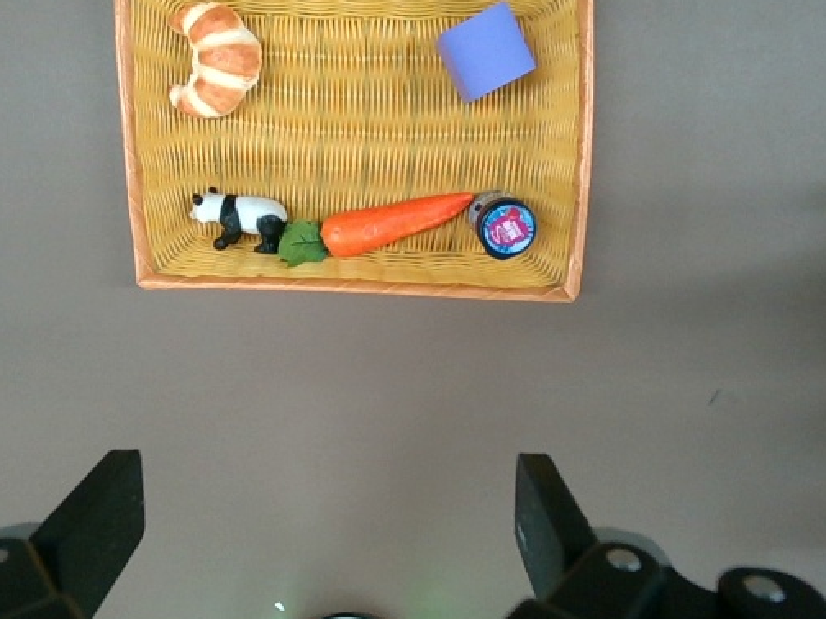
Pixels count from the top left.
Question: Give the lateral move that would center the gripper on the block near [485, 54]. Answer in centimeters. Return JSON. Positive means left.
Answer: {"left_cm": -11}

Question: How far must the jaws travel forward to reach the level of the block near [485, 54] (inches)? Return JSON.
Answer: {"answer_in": 15}

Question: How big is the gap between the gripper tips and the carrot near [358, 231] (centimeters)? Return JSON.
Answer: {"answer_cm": 43}

